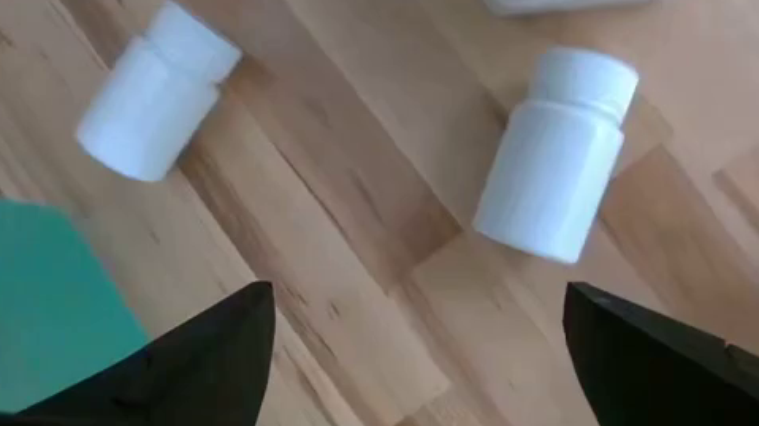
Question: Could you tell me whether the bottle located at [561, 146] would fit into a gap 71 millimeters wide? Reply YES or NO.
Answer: YES

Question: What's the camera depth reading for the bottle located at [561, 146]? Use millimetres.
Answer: 174

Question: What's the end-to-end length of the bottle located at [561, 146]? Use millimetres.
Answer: 70

